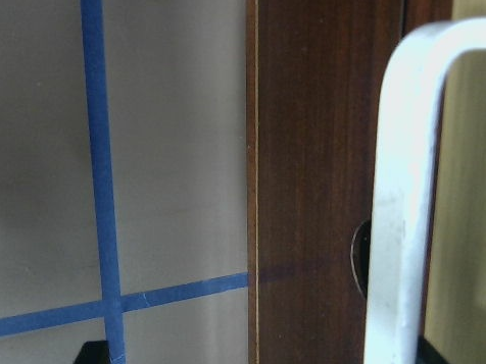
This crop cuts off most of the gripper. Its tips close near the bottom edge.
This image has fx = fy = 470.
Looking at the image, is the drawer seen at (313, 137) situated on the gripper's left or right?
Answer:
For the drawer seen at (313, 137), it's right.
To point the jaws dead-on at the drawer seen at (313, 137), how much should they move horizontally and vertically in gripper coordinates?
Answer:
Move the gripper 3.1 cm to the right and 7.0 cm up.
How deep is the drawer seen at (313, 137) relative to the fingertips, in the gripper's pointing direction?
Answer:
5.7 cm.
